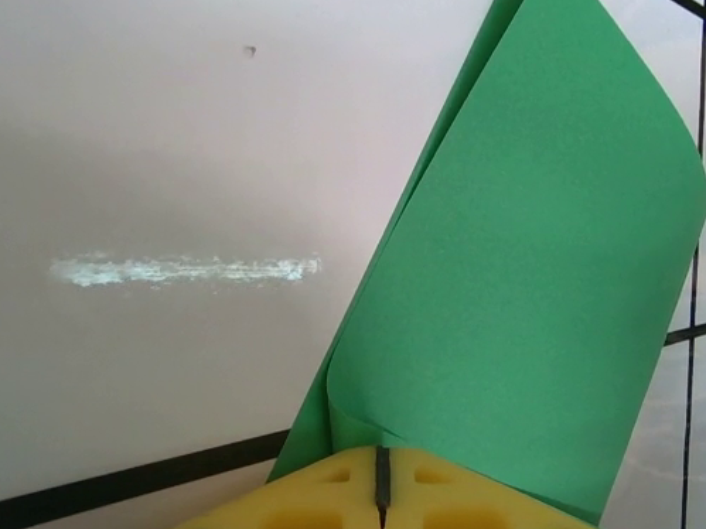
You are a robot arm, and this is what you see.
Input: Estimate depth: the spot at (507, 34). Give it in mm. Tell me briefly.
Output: About 111 mm from the camera.
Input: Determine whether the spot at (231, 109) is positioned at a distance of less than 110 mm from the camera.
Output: Yep.
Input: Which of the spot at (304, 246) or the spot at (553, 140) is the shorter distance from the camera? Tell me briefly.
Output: The spot at (304, 246).
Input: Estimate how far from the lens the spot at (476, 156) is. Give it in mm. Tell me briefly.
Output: Close to 107 mm.
